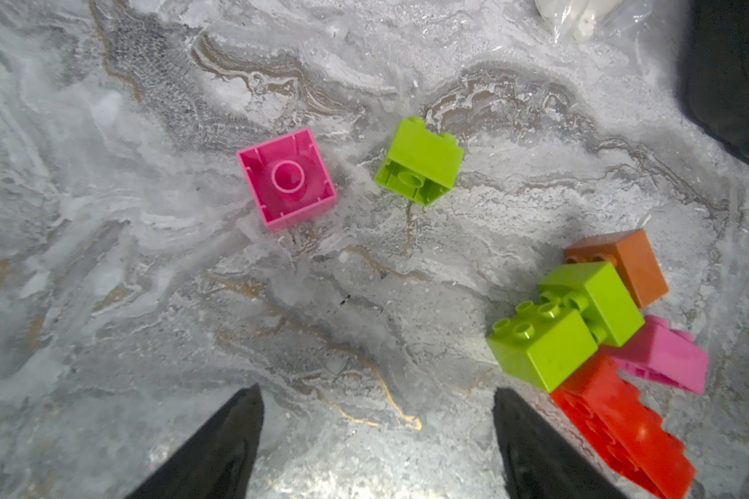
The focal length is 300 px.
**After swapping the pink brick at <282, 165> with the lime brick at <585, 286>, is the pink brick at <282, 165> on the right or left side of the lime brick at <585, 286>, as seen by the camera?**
right

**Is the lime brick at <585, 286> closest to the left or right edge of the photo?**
right

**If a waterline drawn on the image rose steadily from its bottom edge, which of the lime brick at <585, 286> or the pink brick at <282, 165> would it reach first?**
the lime brick

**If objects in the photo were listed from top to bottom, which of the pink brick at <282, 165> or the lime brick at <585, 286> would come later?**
the lime brick

